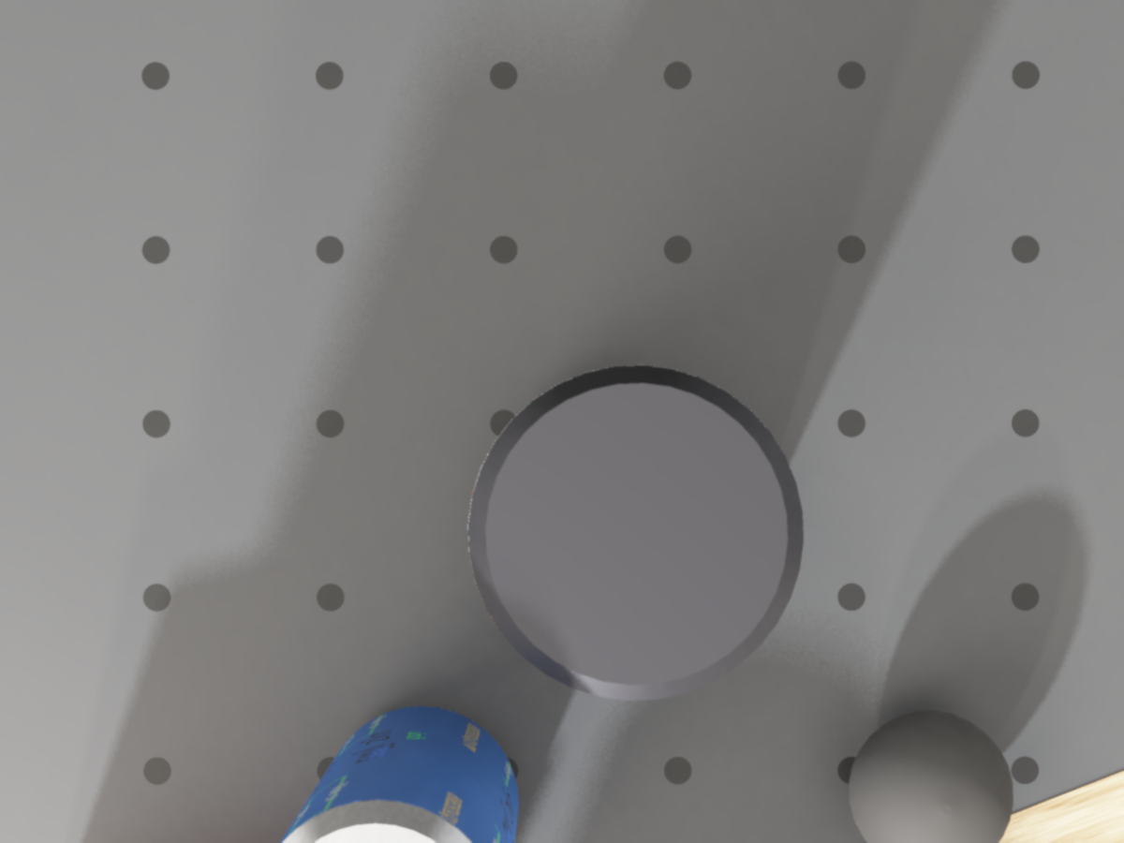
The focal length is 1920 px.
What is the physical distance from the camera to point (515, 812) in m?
0.499

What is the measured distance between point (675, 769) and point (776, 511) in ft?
0.444

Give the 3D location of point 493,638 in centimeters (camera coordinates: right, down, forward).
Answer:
(-1.9, 6.0, 52.9)

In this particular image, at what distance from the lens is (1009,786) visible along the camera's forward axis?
1.632 ft

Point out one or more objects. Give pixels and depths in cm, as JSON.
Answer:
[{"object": "ball", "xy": [930, 782], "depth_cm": 48.7}]

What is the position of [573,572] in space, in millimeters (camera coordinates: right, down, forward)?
(3, 33, 419)

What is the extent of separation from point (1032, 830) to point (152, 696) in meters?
0.245

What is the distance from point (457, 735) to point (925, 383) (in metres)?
0.160

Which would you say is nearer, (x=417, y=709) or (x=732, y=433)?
(x=732, y=433)

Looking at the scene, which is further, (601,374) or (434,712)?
(434,712)

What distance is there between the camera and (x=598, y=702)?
20.85 inches

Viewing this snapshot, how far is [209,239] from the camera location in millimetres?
529

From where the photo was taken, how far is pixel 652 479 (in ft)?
1.374

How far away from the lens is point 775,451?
1.382ft

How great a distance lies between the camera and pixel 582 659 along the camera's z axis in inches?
16.51

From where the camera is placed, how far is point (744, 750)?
1.738ft

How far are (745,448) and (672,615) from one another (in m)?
0.040
